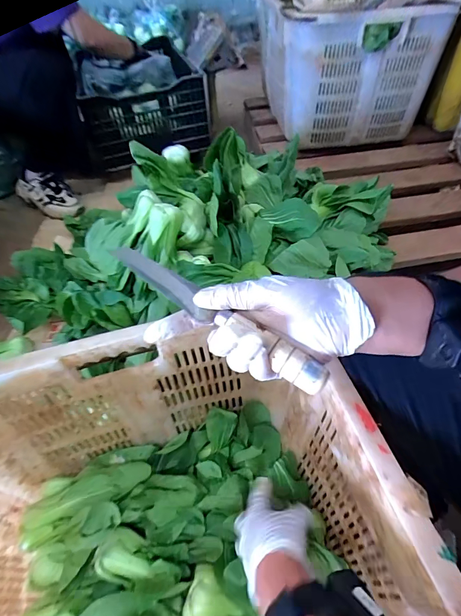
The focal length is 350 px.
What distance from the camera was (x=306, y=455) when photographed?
49.5cm

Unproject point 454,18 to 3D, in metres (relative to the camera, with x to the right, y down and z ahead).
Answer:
(0.571, -0.735, 0.883)

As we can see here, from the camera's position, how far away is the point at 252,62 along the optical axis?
1.871 metres

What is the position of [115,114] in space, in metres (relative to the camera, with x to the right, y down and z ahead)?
(-0.338, -0.565, 1.016)

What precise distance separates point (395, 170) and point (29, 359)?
108.0cm

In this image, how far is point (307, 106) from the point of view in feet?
3.306

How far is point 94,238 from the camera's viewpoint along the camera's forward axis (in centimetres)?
65.2

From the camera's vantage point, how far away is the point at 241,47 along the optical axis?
1.904 meters

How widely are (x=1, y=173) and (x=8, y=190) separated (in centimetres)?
5.3

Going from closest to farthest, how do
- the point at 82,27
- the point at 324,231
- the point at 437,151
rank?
the point at 324,231 < the point at 82,27 < the point at 437,151

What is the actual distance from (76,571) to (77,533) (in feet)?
0.127

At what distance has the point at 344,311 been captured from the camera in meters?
0.251

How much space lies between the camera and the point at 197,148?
1.138 metres

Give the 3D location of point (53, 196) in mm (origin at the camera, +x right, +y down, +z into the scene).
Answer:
(-548, -346, 1076)

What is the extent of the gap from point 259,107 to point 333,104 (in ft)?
1.286

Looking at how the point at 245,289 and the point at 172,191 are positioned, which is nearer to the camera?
the point at 245,289

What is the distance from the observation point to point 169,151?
0.762 m

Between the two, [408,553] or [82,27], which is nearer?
[408,553]

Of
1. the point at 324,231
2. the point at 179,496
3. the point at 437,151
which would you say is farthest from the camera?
the point at 437,151

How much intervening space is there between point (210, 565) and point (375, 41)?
1158 millimetres

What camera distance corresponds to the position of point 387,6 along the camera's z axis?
2.681ft

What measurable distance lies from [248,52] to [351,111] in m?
1.217

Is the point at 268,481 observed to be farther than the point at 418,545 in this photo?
Yes
